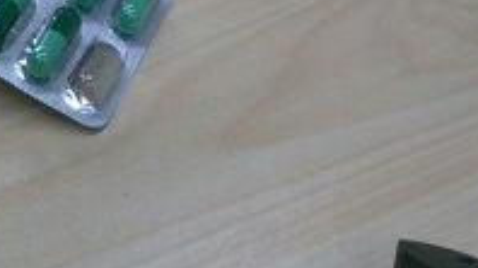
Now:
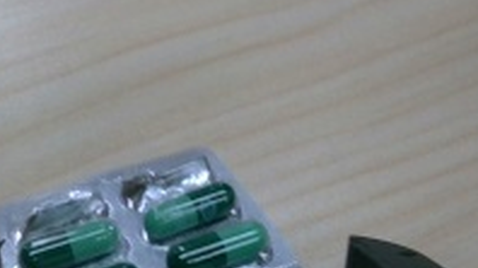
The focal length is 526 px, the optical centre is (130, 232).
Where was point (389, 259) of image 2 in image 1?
on the gripper
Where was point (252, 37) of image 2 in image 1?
out of view
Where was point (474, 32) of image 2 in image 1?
out of view
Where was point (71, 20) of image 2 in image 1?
out of view
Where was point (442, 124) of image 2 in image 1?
out of view
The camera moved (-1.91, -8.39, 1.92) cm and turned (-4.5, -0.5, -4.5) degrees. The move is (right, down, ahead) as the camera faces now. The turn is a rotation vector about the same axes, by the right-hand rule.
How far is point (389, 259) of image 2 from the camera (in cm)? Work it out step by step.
Match in image 1: it moves with the camera, so can't triangulate
Depth by eye ≈ 8.3 cm
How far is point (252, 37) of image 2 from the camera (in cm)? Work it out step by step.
Match in image 1: out of view, so can't triangulate
Depth by eye ≈ 15.5 cm
